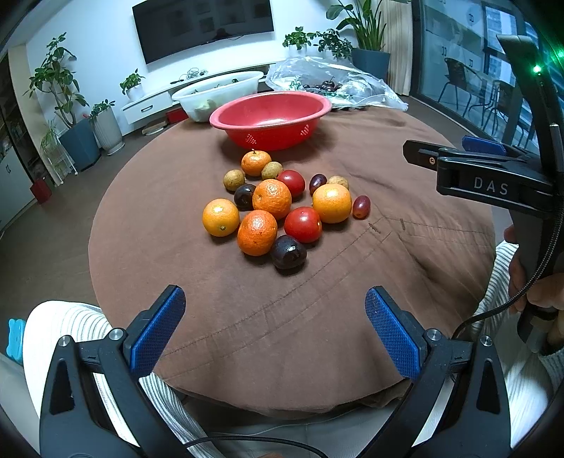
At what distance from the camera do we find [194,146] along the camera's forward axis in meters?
0.386

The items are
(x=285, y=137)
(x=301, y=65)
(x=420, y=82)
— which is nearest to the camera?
(x=285, y=137)

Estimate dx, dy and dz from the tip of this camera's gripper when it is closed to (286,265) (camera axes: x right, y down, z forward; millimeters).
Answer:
(10, -3, 45)

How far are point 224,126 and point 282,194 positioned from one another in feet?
0.503

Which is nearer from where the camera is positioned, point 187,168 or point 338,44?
point 187,168

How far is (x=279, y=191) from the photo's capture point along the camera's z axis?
0.205 m

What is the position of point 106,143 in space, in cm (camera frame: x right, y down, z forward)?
(-184.4, -90.5, 173.2)

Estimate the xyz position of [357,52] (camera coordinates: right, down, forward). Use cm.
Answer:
(79.5, -167.9, 150.1)

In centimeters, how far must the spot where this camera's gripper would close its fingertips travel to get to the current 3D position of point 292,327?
4.8

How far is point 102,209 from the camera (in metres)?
0.297

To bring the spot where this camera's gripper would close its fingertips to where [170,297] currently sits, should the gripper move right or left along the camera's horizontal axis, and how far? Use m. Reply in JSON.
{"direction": "left", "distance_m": 0.050}

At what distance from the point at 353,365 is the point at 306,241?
113mm

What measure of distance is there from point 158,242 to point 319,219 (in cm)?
17.8

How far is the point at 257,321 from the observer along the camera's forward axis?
157 mm

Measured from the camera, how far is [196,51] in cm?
159.1

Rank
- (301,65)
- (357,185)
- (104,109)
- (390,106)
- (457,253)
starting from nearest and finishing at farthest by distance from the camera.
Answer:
(457,253), (357,185), (390,106), (301,65), (104,109)

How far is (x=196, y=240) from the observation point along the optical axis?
0.222 metres

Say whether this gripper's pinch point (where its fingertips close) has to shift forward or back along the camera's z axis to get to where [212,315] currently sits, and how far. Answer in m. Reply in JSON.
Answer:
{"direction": "forward", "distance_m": 0.033}

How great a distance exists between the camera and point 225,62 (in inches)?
69.46

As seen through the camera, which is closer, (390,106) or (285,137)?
(285,137)

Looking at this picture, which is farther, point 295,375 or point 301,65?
point 301,65

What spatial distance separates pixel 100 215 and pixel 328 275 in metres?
0.364

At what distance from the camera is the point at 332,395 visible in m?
0.112

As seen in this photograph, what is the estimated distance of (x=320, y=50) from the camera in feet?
5.325

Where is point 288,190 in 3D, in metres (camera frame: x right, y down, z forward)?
(0.013, -0.035, 0.211)

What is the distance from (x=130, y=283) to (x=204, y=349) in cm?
11.5

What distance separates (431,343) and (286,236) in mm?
141
